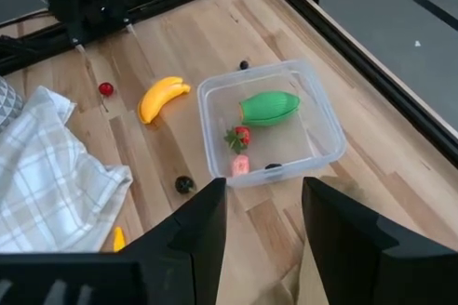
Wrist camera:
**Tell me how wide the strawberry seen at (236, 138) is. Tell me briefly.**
I'd say 3.7 cm.

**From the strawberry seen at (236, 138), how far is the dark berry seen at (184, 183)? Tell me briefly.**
They're about 9.5 cm apart.

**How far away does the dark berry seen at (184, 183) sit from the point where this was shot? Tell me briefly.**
Estimated at 41.0 cm.

